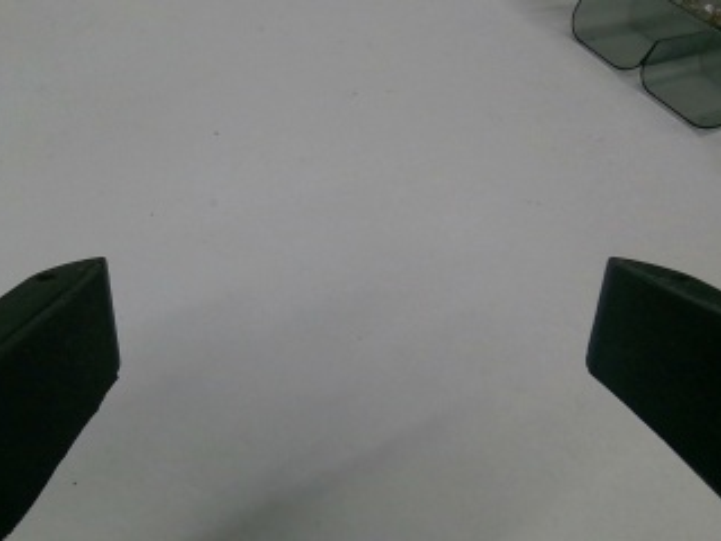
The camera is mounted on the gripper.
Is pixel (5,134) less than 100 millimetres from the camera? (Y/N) N
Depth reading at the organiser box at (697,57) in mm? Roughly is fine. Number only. 284
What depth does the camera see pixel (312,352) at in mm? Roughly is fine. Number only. 160
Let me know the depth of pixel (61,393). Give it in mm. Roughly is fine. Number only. 68
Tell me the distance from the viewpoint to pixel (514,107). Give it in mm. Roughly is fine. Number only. 273
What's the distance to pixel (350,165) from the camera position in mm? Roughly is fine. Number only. 218
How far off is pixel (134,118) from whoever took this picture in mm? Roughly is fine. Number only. 208
